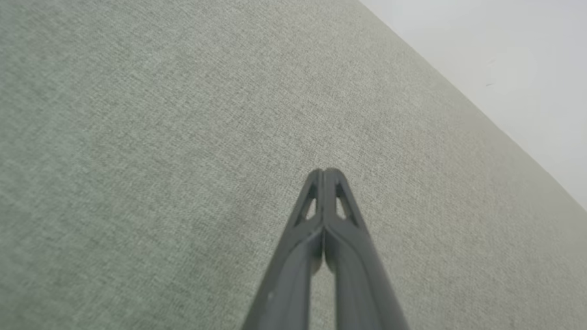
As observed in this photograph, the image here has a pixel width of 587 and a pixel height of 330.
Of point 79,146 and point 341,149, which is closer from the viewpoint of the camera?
point 79,146

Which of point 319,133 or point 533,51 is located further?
point 533,51

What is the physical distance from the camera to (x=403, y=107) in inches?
10.57

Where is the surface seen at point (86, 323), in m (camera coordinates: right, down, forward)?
(-0.070, 0.054, 0.108)

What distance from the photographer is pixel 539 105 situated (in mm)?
574

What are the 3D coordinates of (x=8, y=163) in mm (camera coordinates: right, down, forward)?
(-102, -1, 117)

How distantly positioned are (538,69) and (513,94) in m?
0.06

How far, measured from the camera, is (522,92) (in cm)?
57.0

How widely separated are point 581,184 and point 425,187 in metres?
0.69

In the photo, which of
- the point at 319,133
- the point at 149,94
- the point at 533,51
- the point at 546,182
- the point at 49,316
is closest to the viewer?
the point at 49,316

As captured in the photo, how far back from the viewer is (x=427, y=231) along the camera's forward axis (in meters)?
0.20

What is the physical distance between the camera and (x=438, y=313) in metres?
0.17

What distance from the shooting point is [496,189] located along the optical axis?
0.956 ft

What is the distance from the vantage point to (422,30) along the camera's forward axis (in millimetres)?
565

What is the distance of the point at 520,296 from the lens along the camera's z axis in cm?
22.2

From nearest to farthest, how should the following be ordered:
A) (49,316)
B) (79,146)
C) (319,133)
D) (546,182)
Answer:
(49,316)
(79,146)
(319,133)
(546,182)

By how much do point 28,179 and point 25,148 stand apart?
12mm

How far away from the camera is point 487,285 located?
0.21 metres

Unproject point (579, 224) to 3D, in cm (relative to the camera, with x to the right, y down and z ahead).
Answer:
(39.6, 8.3, 39.0)

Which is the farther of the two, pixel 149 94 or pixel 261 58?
pixel 261 58

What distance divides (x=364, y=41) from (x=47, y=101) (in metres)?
0.26

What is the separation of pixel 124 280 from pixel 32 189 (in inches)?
1.82

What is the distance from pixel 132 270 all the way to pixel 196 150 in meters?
0.06
